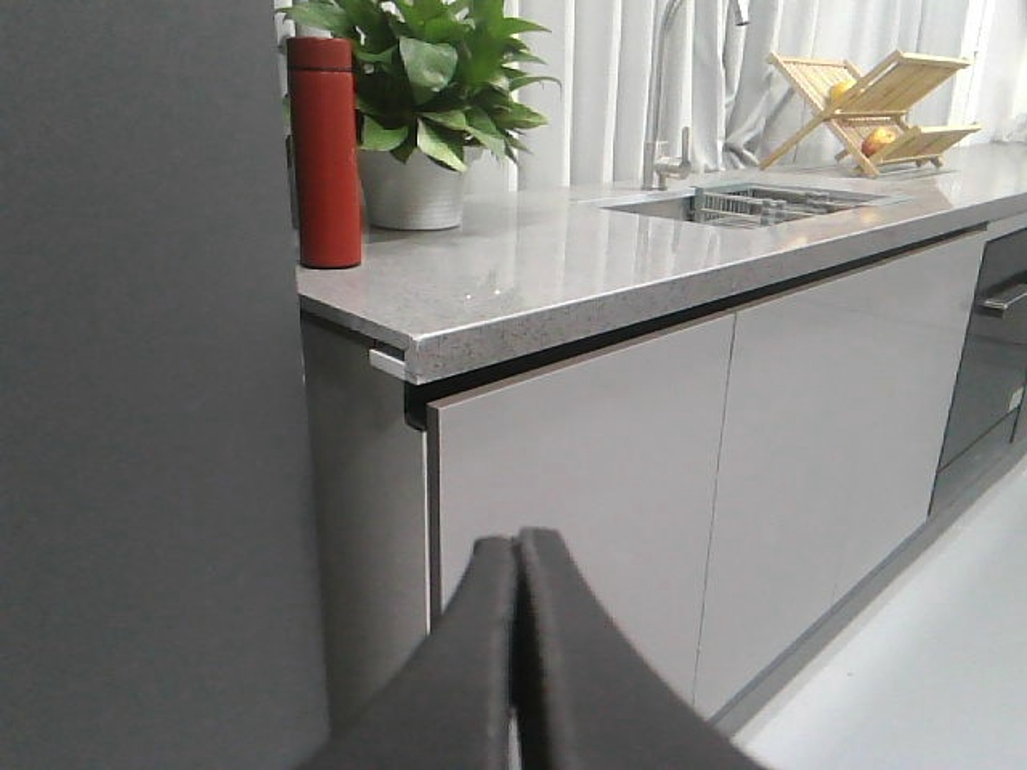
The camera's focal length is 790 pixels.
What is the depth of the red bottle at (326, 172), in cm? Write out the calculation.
True size ≈ 24.5 cm
Opposite edges: (317, 36), (333, 268)
Size in pixels = √((333 - 317)² + (268 - 36)²) = 233 px
Distance = focal length × true size / size in pixels = 790 × 24.5 / 233 = 83.1 cm
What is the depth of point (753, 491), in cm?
125.0
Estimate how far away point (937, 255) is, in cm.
158.3
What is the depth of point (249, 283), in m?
0.611
